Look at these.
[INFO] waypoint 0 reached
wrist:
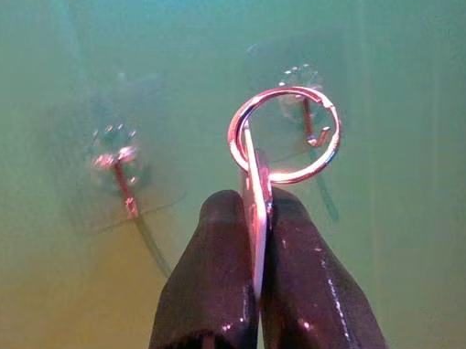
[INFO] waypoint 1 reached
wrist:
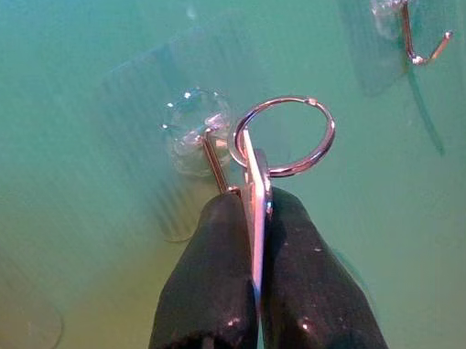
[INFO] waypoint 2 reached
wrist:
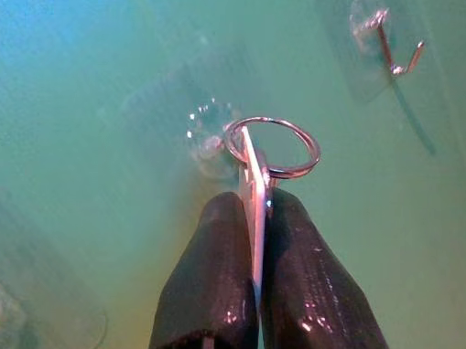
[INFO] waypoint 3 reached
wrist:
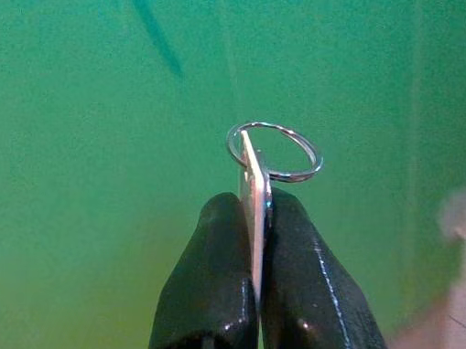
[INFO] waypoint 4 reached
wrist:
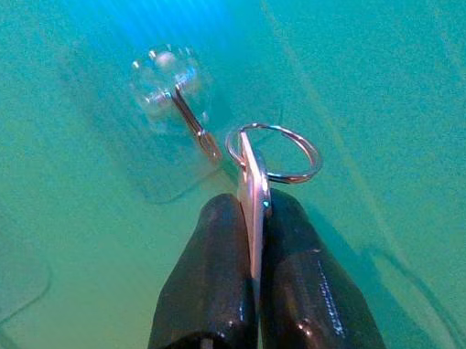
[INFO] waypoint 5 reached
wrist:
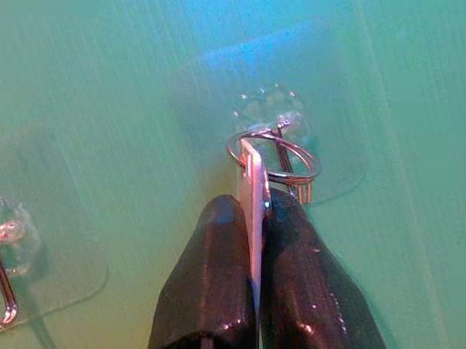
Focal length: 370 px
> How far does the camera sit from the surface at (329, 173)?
123 millimeters
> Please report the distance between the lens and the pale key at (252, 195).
89 millimeters
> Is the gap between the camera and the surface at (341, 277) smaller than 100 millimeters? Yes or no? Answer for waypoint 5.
yes
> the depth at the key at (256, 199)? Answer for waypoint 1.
79 millimeters
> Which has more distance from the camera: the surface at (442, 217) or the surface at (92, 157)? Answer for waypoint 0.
the surface at (442, 217)
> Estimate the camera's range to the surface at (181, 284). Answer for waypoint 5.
66 millimeters
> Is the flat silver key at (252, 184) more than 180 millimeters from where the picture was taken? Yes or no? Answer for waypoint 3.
no
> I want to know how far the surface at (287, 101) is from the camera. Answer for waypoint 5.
117 millimeters
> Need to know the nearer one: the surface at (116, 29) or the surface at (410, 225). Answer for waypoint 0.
the surface at (116, 29)
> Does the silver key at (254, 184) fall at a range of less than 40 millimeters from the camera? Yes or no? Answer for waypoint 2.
no
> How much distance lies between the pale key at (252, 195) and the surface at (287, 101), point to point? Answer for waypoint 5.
42 millimeters
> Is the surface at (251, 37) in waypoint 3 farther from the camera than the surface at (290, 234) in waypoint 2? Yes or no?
yes
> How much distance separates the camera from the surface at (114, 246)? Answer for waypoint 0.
156 millimeters
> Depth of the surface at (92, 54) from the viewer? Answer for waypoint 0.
131 millimeters
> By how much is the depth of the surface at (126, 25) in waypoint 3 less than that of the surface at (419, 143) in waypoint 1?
39 millimeters
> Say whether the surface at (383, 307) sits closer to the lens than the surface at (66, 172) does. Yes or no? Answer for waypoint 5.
no
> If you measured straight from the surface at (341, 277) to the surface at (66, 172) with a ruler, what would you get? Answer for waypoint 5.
83 millimeters
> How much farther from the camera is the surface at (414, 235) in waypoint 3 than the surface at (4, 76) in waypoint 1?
201 millimeters
